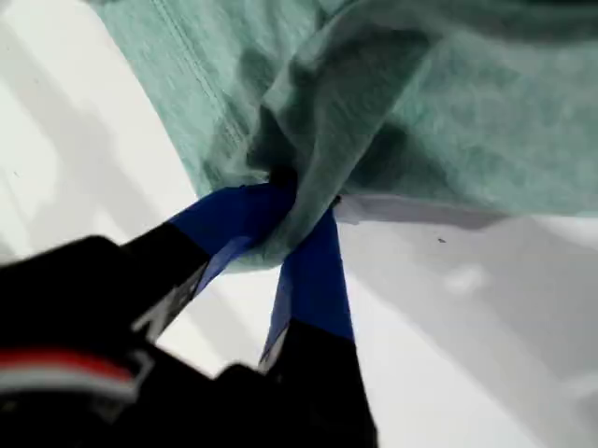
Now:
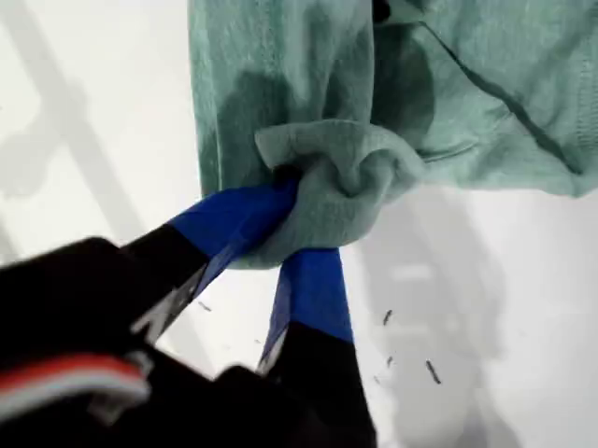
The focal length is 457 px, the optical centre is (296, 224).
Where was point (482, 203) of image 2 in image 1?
out of view
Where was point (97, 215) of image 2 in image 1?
[180, 328]
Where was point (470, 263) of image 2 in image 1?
out of view
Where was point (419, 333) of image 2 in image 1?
out of view
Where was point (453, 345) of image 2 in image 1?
out of view
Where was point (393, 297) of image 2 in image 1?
out of view
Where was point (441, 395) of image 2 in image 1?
out of view
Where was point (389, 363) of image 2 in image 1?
out of view
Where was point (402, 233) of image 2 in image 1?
out of view
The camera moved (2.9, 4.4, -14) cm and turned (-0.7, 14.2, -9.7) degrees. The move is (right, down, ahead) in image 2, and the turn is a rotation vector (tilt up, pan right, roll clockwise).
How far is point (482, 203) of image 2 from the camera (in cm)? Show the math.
Match in image 1: out of view, so can't triangulate
Estimated depth ≈ 20.3 cm
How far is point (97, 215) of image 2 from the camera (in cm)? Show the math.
Match in image 1: (180, 328)
Lens distortion: small
Corrected for the turn = (180, 328) rotated by (0.7, -14.2, 9.7) degrees = (32, 299)
Parallax in y = 299 - 215 = 84 px
Pixels from centre = 299 - 224 = 75 px
Depth = (focal length · move down - pixels from centre · move ahead) / parallax = (457 · 4.4 - 75 · (-14)) / 84 = (2010.8 - (-1050)) / 84 = 3060.8 / 84 = 36.4 cm
